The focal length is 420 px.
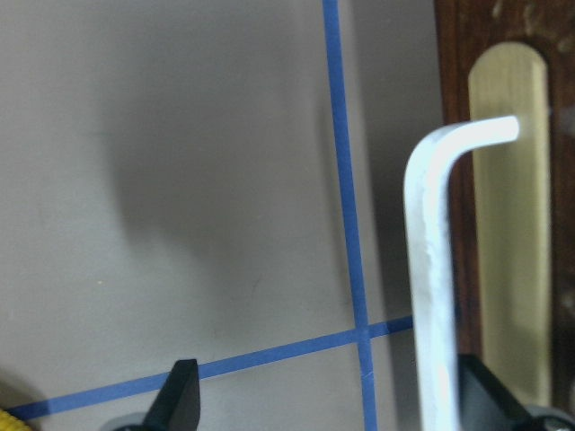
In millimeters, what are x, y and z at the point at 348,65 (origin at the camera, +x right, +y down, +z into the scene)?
(37, -95, 263)

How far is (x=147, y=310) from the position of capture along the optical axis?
25.3 centimetres

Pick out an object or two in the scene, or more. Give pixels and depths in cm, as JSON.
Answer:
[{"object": "whitish handle", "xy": [432, 269], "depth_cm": 13.4}]

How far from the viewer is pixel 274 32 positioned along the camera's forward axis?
0.816 ft

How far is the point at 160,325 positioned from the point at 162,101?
135 mm

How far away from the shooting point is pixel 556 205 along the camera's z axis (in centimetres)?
13.5

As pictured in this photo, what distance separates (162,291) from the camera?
0.25 meters

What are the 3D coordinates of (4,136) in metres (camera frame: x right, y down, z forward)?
(-0.153, -0.043, 0.222)

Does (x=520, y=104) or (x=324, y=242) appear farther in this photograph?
(x=324, y=242)

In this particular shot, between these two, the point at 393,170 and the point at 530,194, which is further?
the point at 393,170

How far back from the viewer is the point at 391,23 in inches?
10.49

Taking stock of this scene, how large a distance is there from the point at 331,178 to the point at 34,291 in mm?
188

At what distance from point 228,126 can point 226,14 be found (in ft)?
0.21

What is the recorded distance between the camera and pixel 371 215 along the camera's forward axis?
28.1 centimetres

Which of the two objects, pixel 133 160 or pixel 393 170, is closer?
pixel 133 160

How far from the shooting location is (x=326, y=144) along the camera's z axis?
0.27 m

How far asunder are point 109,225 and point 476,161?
19.6 cm

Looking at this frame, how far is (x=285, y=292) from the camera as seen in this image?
0.27 metres
